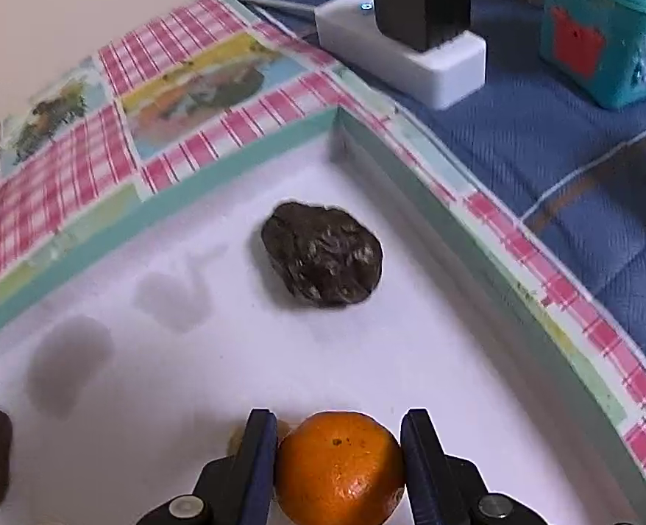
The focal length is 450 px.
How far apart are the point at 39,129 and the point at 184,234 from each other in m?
0.233

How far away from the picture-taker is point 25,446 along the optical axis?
0.535 ft

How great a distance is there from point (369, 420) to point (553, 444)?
0.072 meters

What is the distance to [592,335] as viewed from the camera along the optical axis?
0.491 feet

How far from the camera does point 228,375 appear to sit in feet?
0.542

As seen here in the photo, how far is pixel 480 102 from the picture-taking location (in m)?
0.226

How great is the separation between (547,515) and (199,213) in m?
0.185

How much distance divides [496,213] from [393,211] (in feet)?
0.149

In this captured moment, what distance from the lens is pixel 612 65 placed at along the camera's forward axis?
0.628 feet

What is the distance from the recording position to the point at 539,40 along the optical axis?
0.842ft

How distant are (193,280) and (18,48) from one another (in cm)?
34.2

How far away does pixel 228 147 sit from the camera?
228 mm

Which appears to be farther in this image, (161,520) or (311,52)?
(311,52)

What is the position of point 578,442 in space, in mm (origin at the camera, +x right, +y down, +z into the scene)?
(83, 57, 121)

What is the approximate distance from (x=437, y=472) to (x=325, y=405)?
7.2 centimetres

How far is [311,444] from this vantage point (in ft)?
0.338

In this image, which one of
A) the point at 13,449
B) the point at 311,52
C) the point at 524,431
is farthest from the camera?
the point at 311,52

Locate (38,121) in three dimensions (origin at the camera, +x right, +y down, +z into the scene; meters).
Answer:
(-0.247, -0.129, 0.325)

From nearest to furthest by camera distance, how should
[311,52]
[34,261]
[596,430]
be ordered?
[596,430] → [34,261] → [311,52]

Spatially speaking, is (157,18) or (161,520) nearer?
(161,520)

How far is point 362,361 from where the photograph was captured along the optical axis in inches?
6.25

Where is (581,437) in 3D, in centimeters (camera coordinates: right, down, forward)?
(8.3, 5.4, 12.0)

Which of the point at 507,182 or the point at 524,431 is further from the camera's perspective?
the point at 507,182
